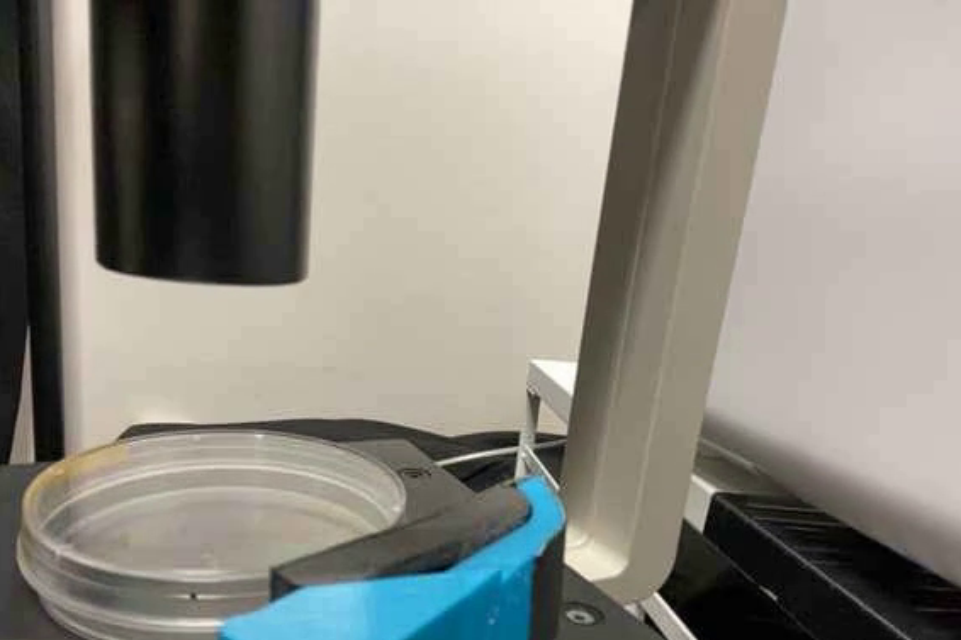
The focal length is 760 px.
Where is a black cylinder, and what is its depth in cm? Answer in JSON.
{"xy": [201, 80], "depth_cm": 14.1}
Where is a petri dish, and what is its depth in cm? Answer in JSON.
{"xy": [151, 535], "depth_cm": 17.8}
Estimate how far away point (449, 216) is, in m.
0.942
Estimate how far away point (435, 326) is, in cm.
97.9
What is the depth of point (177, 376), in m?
0.925
